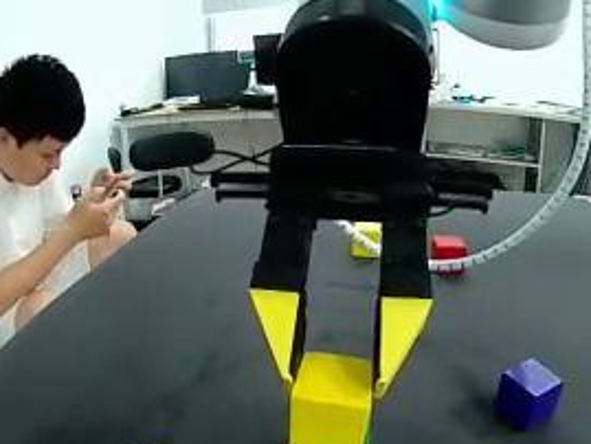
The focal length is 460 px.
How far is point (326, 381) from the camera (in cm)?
18.3
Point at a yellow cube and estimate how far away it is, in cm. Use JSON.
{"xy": [330, 401], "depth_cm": 17.4}
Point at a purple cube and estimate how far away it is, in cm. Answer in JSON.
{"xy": [530, 392], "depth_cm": 26.4}
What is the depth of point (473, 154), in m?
2.663
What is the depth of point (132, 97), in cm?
270.8
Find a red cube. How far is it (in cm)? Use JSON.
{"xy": [453, 242], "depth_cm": 47.3}
